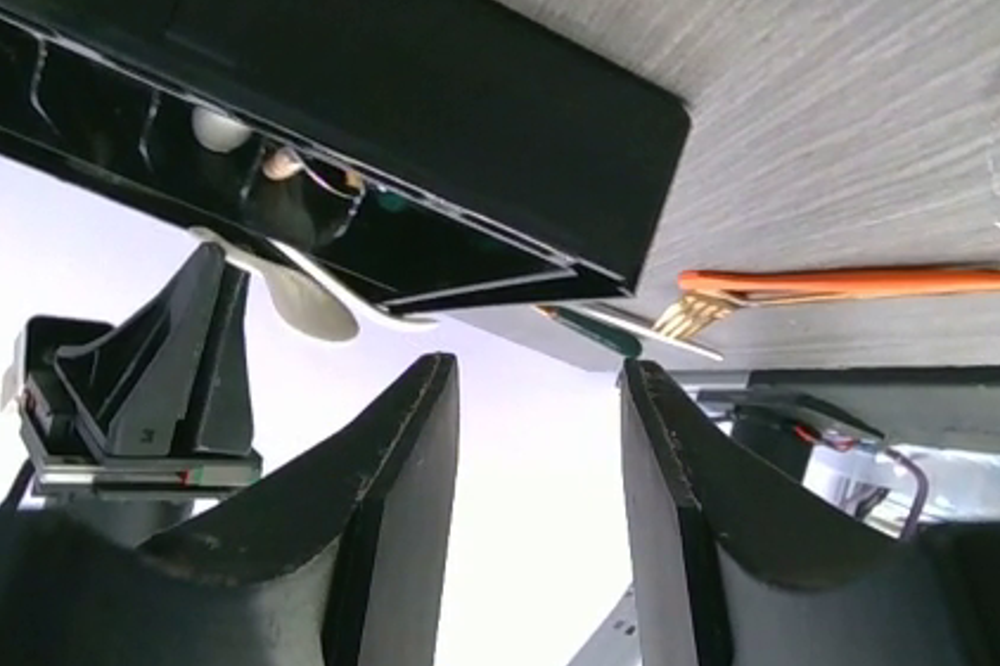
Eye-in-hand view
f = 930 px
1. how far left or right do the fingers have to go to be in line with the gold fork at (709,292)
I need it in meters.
Estimate: 0.072 m right.
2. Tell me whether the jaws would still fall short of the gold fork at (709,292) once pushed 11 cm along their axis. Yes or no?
yes
